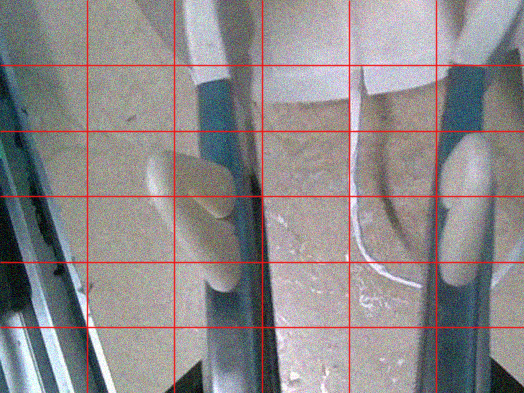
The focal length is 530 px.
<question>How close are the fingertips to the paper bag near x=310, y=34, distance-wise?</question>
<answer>It's 17.4 centimeters.</answer>
